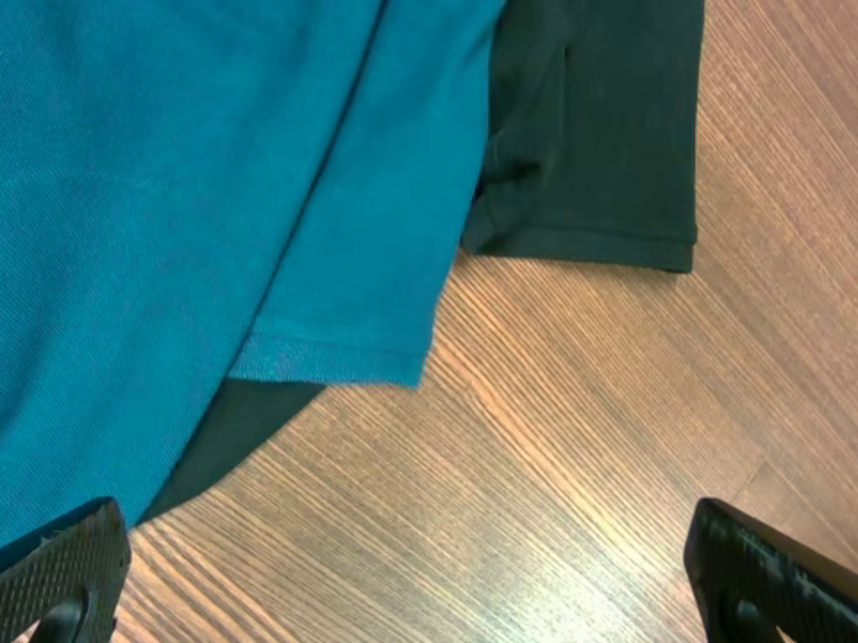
How much reach is still needed along the approach axis to get level with the royal-blue shirt @ 90,213?
1. 237 mm
2. 113 mm

2

How far should the hand move laterally to line up with the royal-blue shirt @ 90,213?
1. left: 104 mm
2. right: 104 mm

1

